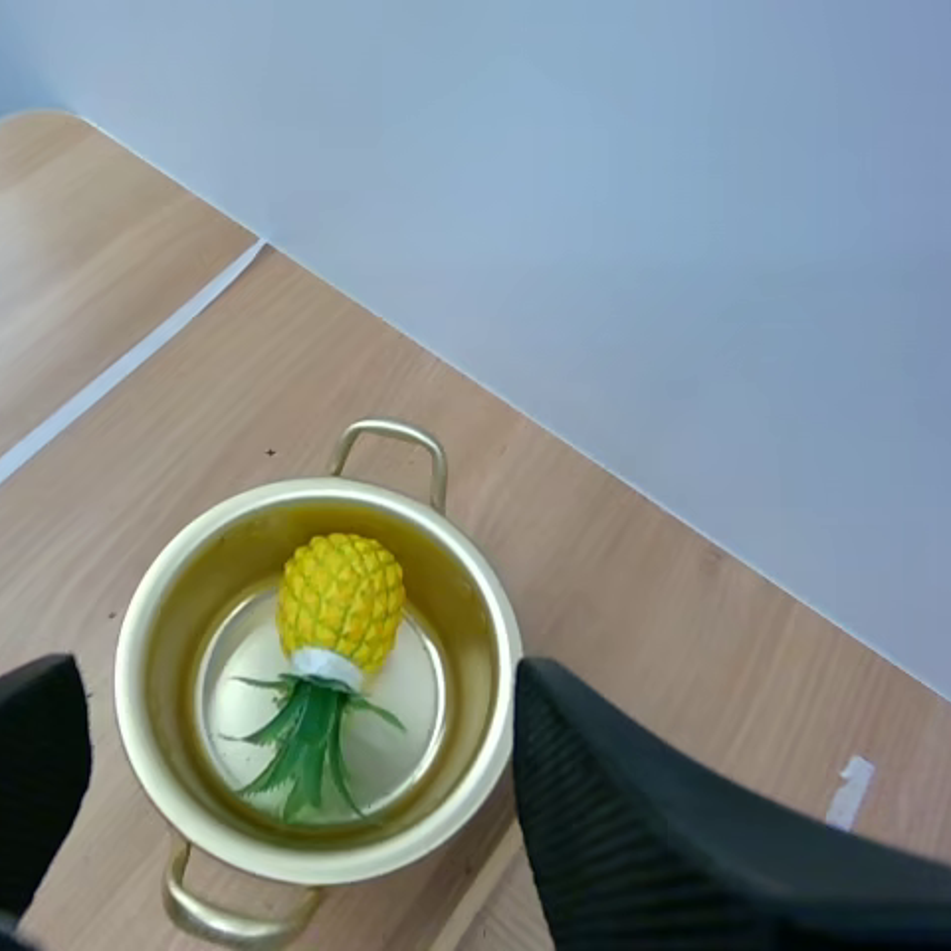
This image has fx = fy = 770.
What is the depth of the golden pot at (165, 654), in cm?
28.9
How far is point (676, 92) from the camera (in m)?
0.248
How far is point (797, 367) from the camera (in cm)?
29.6
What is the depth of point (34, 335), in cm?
43.9
